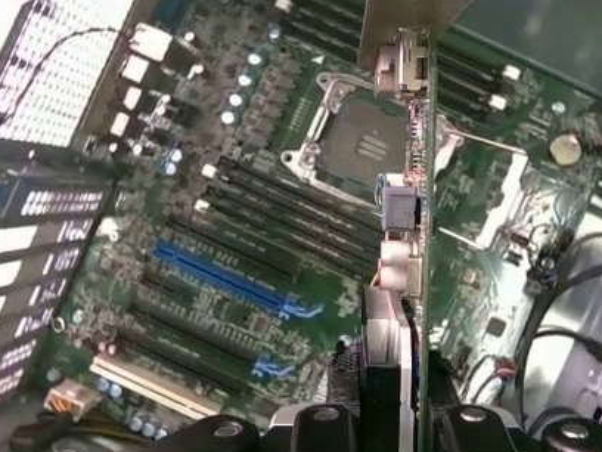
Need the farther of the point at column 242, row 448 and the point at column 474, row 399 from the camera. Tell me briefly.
The point at column 474, row 399.
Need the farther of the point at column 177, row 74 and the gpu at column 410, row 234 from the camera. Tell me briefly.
The point at column 177, row 74.
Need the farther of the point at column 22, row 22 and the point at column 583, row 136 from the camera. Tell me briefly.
The point at column 583, row 136.
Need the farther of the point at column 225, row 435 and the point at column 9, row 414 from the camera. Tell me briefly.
The point at column 9, row 414.
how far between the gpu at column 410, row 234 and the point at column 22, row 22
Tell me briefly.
Roughly 0.190 metres in a straight line.
